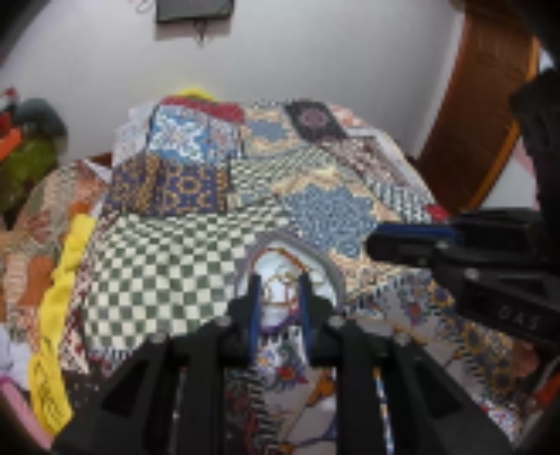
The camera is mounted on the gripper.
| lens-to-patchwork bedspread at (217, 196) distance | 34 centimetres |
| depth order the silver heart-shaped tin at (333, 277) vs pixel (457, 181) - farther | pixel (457, 181) |
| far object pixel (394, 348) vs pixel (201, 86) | pixel (201, 86) |
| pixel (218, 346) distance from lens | 7 centimetres |
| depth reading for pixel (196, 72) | 90 centimetres |
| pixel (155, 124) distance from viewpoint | 35 centimetres |
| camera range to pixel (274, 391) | 14 centimetres |
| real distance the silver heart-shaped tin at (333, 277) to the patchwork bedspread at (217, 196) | 23 centimetres |
